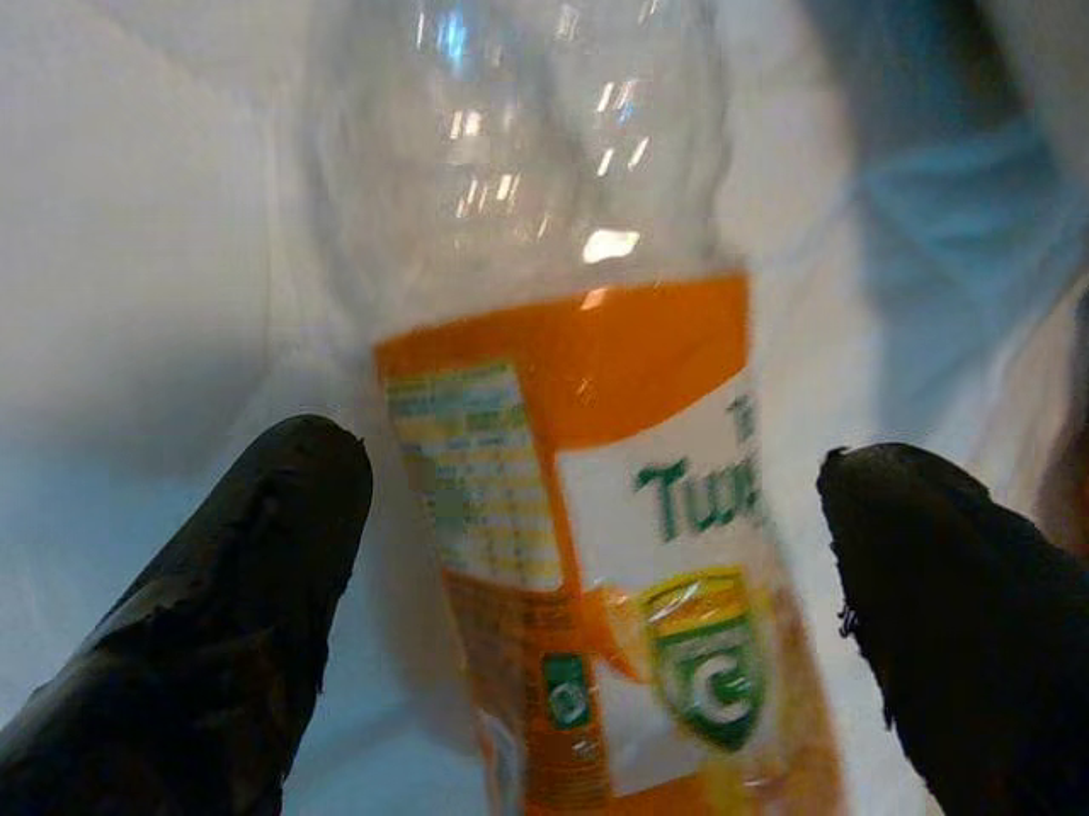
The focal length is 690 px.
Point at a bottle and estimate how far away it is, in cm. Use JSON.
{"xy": [596, 429], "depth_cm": 8.8}
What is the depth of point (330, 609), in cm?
8.5
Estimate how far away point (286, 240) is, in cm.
10.9
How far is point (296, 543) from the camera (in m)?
0.07
